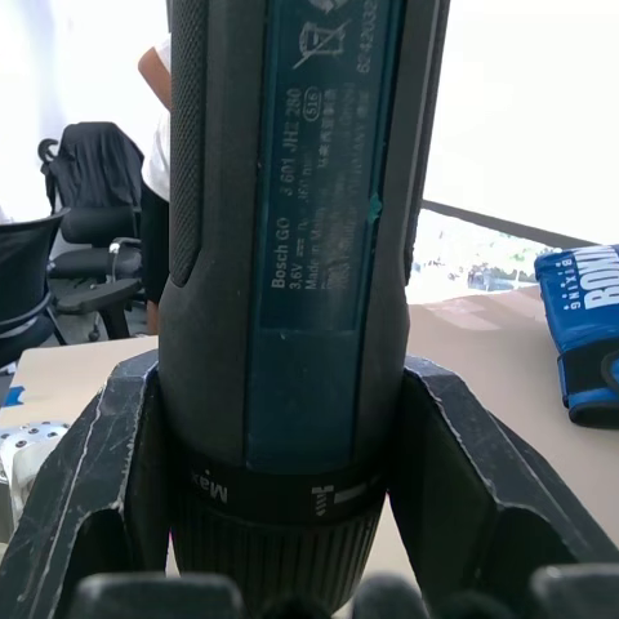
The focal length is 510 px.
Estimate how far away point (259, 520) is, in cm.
7.2
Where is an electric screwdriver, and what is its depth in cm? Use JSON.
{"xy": [303, 97], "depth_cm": 5.7}
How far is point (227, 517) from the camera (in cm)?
7.4
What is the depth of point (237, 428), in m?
0.07
